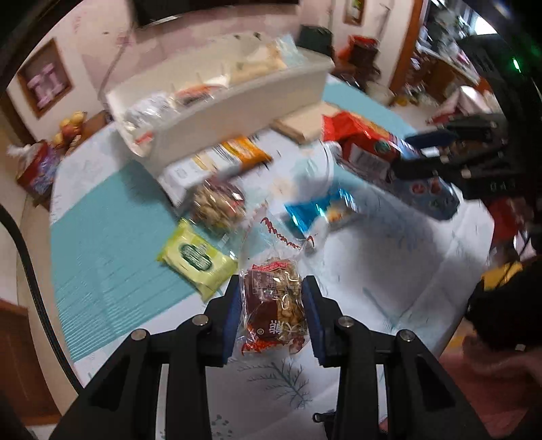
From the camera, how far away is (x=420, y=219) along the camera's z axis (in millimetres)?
218

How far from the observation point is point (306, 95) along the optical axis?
0.265m

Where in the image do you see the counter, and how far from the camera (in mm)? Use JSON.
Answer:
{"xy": [390, 264], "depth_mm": 194}

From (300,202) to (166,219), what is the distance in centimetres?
14.9

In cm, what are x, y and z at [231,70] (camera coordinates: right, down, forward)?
(-6.4, -26.8, 27.3)

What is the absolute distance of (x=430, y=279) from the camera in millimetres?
184

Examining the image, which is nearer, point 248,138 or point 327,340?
point 327,340

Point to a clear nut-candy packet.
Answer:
[274,305]

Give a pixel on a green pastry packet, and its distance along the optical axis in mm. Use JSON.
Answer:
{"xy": [196, 254], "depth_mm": 182}

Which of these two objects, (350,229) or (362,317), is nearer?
(362,317)

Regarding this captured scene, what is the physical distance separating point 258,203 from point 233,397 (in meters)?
0.198

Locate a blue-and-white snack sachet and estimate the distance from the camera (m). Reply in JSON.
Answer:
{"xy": [322, 213], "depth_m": 0.194}

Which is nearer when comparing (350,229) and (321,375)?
(321,375)

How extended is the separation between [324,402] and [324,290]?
0.112 meters

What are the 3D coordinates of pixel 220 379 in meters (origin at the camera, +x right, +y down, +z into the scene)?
(-0.045, 0.135, 0.148)

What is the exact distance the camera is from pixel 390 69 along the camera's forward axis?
126.8cm

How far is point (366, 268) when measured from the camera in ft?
0.636

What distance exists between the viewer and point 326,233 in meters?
0.198

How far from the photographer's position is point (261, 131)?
0.271 m

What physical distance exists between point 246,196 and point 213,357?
18.4 cm

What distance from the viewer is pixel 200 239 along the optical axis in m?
0.189
